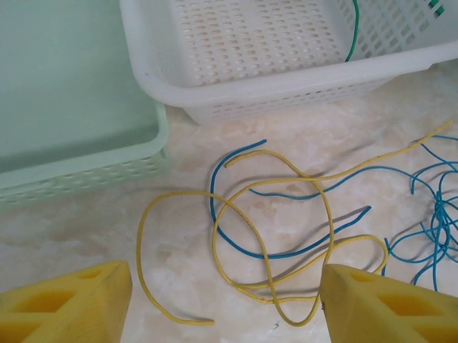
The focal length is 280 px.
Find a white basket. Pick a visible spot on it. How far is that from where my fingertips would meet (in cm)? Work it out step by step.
Where the fingertips would meet: at (226, 276), depth ≈ 9.4 cm
White basket: at (286, 80), depth ≈ 18.3 cm
Forward = object depth - fingertip depth = 18.3 - 9.4 = 8.9 cm
Right of the fingertips ≈ 4.0 cm
Down from the fingertips ≈ -9.5 cm
Distance = √(forward² + right² + down²) = √(8.9² + 4.0² + (-9.5)²) = 13.6 cm
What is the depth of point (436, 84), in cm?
31.5
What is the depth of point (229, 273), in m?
0.241
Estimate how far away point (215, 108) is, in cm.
23.7
